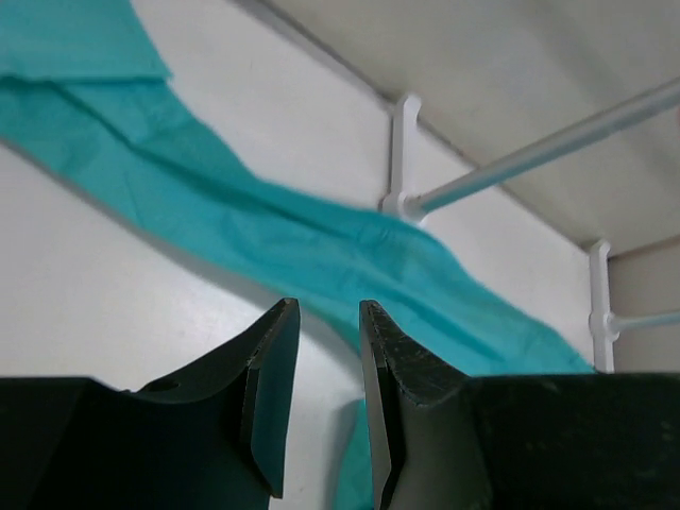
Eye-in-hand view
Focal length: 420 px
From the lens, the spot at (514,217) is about 720 millimeters away.
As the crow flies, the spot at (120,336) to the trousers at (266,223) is 169 millimeters.
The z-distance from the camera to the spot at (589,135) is 365 millimeters.
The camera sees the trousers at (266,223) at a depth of 423 millimeters.
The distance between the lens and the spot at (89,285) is 321 millimeters.
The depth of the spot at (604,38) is 494 millimeters.
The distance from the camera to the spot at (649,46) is 494 millimeters.
